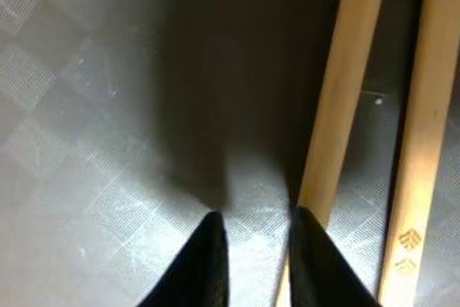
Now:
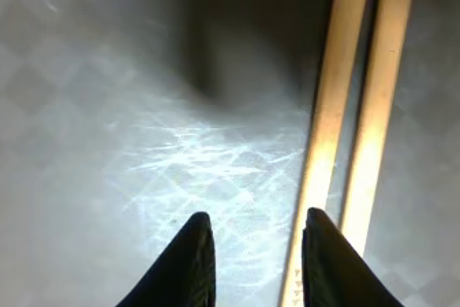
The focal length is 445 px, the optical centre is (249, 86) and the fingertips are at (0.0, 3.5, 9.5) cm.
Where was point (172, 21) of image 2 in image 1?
[155, 26]
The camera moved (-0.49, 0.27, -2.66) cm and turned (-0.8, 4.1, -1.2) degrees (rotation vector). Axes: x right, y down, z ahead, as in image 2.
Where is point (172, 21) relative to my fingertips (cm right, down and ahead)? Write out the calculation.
Same point in image 1: (155, 26)
Lens distortion: small
With the camera's turn undone = (155, 26) rotated by (0.8, -4.1, 1.2) degrees = (122, 16)
Parallax in x = 122 − 172 = -50 px
Pixels from centre = 122 − 249 = -127 px
Depth = (focal length × move right − pixels from centre × move ahead) ÷ parallax = (445 × (-0.49) − (-127) × (-2.66)) ÷ (-50) = (-218.05 − 337.82) ÷ (-50) = -555.87 ÷ (-50) = 11.1 cm
Right of the camera = (x − centre x) × depth ÷ focal length = (172 − 249) × 11.1 ÷ 445 = -1.9 cm
Down from the camera = (y − centre y) × depth ÷ focal length = (21 − 86) × 11.1 ÷ 445 = -1.6 cm
Offset = (right, down, depth) − fingertips = (-1.9, -1.6, 11.1) − (0.0, 3.5, 9.5) = (-1.9, -5.1, 1.6) cm
Between the fingers? no
